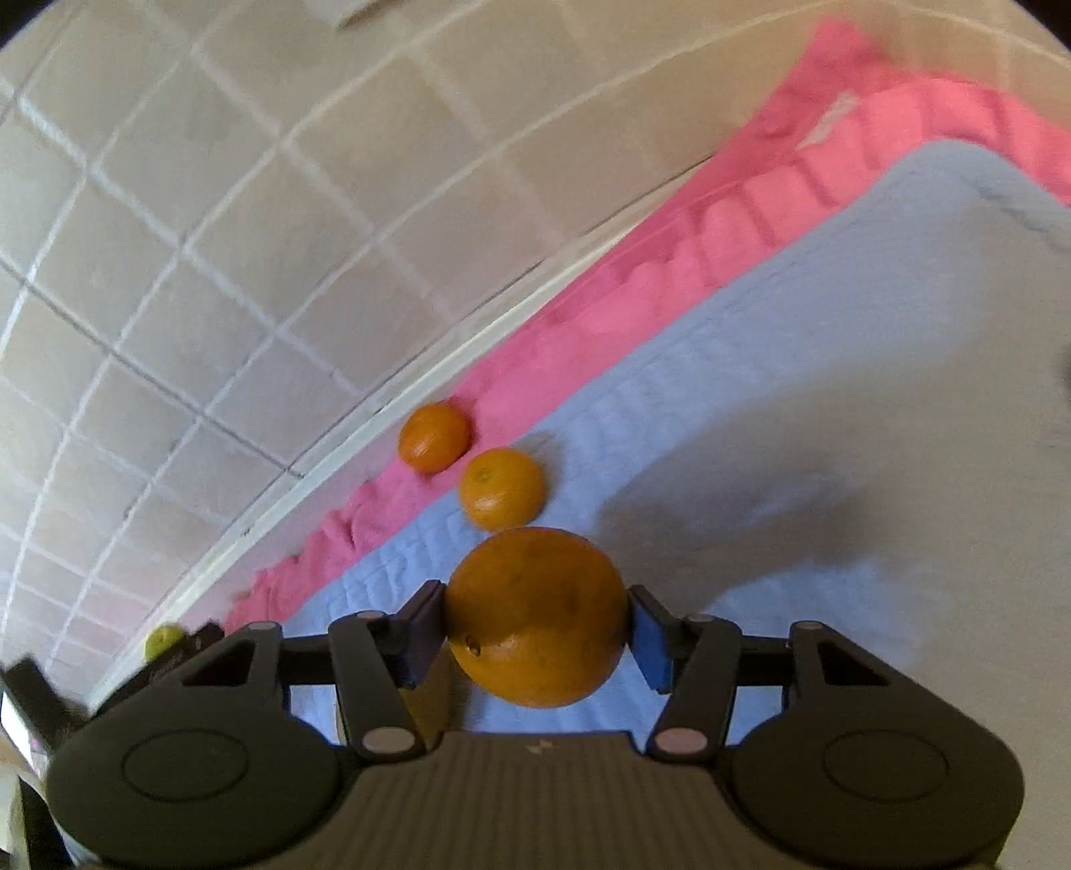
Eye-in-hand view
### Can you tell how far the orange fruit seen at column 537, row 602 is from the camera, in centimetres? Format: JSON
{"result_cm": 11.5}

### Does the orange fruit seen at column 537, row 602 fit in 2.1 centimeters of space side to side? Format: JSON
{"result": false}

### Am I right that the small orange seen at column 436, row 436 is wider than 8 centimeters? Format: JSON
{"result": false}

